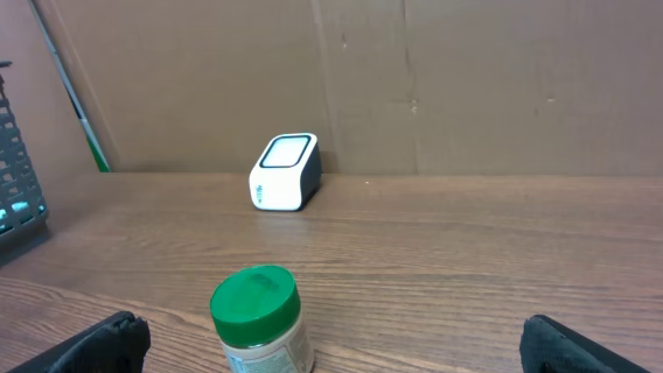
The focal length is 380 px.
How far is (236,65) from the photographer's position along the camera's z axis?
2.314 feet

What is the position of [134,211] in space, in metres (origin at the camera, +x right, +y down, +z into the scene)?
(-0.362, 0.047, 0.704)

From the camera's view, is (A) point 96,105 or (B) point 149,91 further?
(A) point 96,105

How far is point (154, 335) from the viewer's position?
0.38 metres

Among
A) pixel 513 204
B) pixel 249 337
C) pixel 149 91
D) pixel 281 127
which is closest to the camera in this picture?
pixel 249 337

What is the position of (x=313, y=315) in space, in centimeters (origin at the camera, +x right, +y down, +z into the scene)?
(-1.7, 12.7, 37.1)

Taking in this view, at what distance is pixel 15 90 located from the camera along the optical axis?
876mm

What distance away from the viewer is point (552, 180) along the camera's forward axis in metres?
0.54

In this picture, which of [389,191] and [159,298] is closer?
[159,298]

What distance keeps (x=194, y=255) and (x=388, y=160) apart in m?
0.35

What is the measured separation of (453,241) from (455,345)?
156mm

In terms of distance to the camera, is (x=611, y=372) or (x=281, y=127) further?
(x=281, y=127)

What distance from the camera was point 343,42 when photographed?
0.60m

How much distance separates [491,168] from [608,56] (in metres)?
0.21

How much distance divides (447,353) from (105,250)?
51.8cm

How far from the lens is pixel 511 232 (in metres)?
0.44

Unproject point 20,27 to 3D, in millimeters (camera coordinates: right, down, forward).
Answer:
(-702, -360, 874)

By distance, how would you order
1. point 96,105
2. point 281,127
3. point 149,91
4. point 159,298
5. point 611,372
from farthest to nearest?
point 96,105 → point 149,91 → point 281,127 → point 159,298 → point 611,372

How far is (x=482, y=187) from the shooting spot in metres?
0.56

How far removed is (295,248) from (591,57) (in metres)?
0.45

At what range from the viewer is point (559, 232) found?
424mm

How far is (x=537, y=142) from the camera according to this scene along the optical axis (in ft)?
1.79

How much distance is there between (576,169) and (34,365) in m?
0.63
